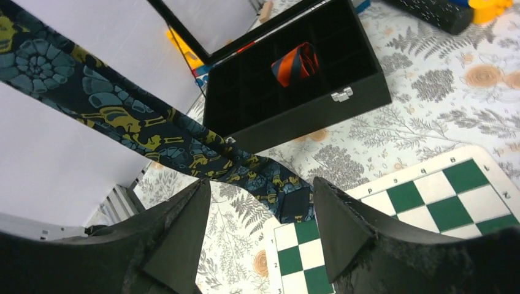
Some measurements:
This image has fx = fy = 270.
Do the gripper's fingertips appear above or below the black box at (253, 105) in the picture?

below

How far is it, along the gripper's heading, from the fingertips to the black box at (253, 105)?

33.7 centimeters

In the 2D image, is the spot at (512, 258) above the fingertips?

no

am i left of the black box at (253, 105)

no

